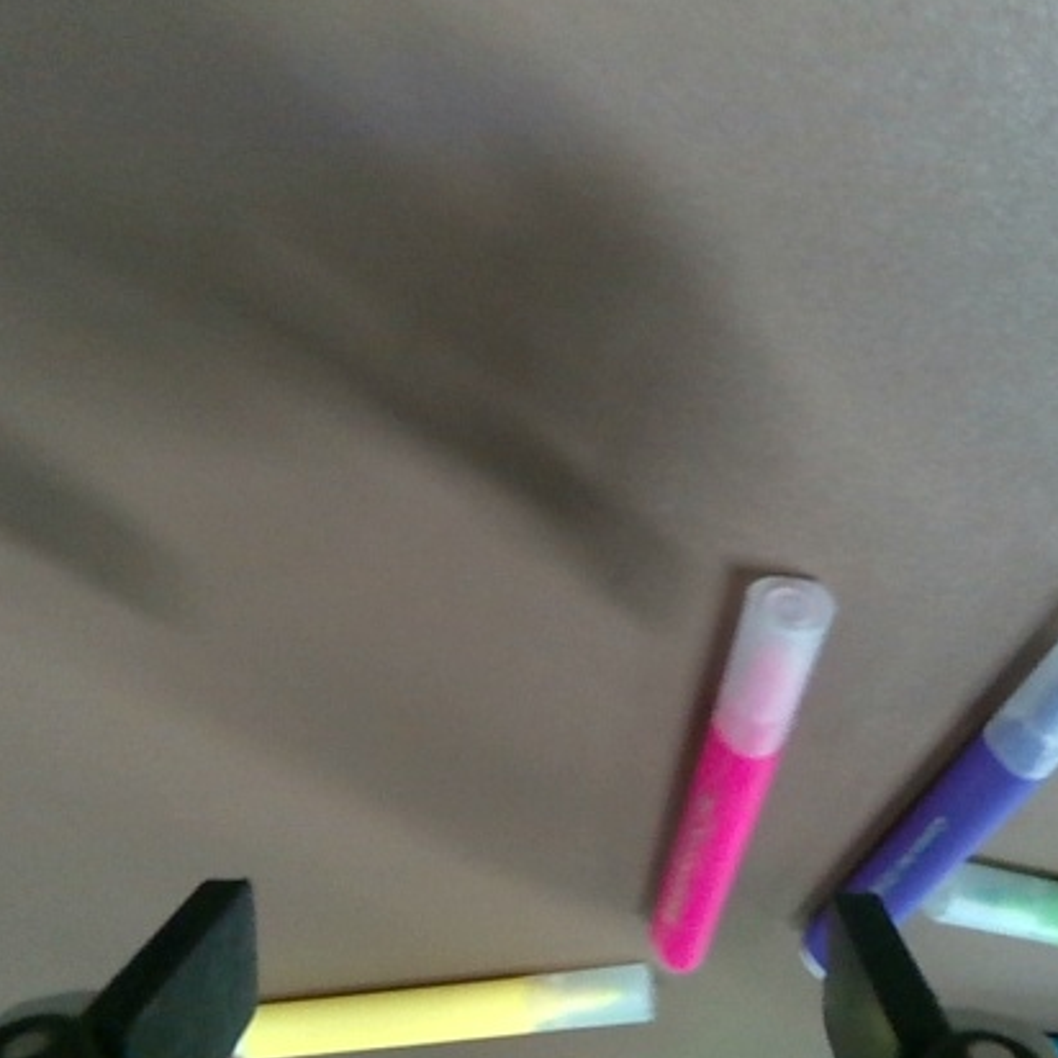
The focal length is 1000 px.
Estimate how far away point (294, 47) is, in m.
0.12
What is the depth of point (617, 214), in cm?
13.3
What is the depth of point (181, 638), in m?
0.19
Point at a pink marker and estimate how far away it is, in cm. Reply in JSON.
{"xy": [787, 615], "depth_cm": 17.4}
